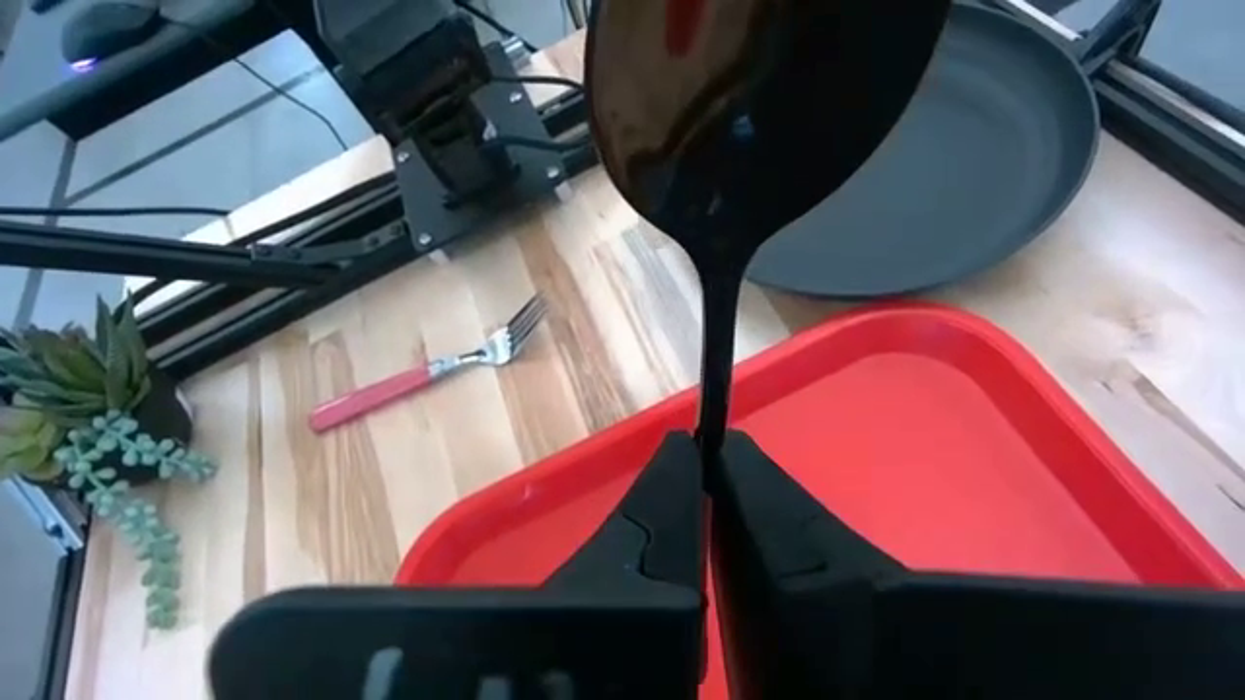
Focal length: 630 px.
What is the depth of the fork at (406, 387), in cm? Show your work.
True span ≈ 17.1 cm
Edges: (317, 433), (539, 320)
Apparent span = √((539 − 317)² + (433 − 320)²) = 249 px
Depth = focal length × true span / apparent span = 630 × 17.1 / 249 = 43.3 cm
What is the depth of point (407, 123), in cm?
39.6
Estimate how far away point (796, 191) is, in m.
0.084
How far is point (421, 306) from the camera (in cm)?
46.6
